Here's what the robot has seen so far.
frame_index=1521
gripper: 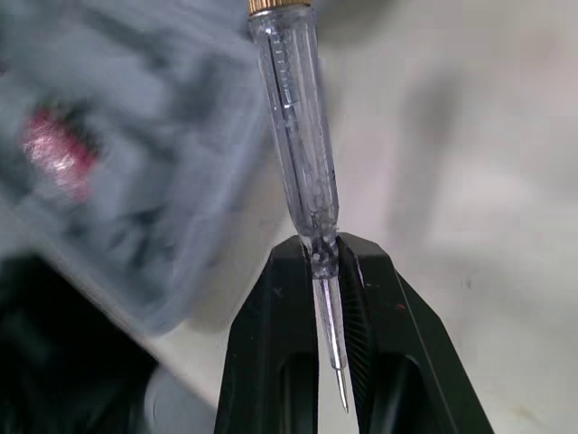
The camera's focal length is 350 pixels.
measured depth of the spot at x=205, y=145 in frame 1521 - 13.1 centimetres
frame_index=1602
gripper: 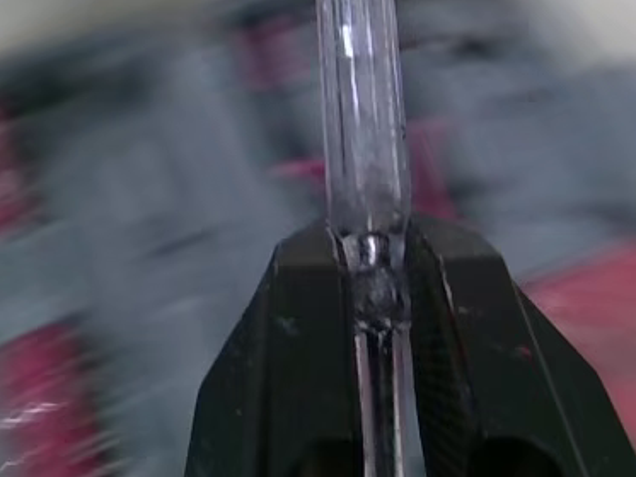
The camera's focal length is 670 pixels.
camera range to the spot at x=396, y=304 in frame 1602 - 9.4 centimetres
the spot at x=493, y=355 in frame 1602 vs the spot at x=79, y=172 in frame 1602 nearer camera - The spot at x=493, y=355 in frame 1602
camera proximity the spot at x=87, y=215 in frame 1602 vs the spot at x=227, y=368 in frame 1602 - The spot at x=227, y=368 in frame 1602
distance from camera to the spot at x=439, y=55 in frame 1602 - 24.5 centimetres
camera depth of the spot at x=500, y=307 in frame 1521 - 10.7 centimetres
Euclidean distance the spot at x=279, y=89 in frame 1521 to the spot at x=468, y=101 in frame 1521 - 6.2 centimetres
